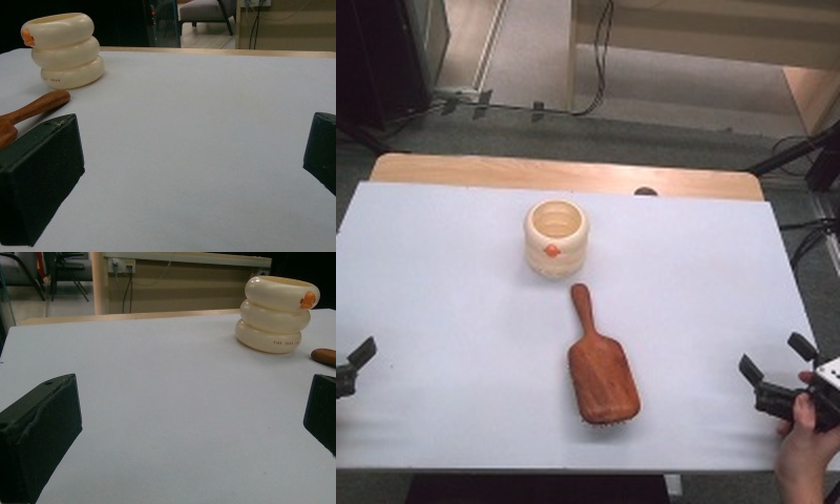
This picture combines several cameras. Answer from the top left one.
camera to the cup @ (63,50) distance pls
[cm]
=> 33.1 centimeters.
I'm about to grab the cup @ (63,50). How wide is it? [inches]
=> 3.8 inches.
